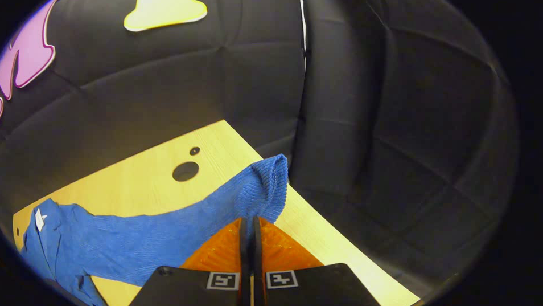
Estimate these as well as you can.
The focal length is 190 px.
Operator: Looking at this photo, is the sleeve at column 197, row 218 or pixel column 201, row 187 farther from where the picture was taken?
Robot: Pixel column 201, row 187.
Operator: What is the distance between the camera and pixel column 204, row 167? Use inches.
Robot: 12.6in.
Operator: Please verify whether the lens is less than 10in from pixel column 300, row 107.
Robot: No.
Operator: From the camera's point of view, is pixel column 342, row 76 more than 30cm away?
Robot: Yes.
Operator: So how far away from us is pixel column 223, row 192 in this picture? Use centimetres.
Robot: 23.9cm.
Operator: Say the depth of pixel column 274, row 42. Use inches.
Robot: 15.4in.
